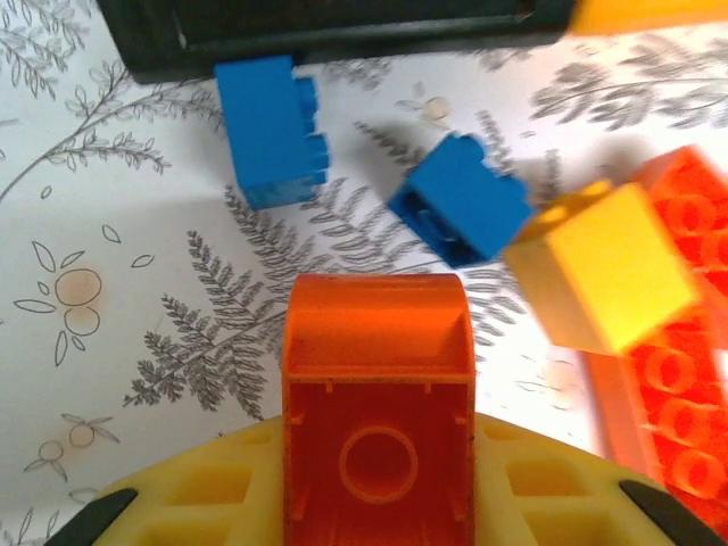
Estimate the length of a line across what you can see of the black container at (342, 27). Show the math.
Real size ~ 11.5 cm
Edges: (114, 42), (551, 42)
Apparent size = 551 - 114 = 437 px
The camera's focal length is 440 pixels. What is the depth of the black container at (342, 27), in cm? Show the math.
Distance = focal length * real size / apparent size = 440 * 11.5 / 437 = 11.6 cm
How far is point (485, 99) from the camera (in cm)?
15.2
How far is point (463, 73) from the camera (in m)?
0.15
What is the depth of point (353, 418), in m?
0.07
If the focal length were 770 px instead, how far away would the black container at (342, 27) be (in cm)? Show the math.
Distance = focal length * real size / apparent size = 770 * 11.5 / 437 = 20.3 cm
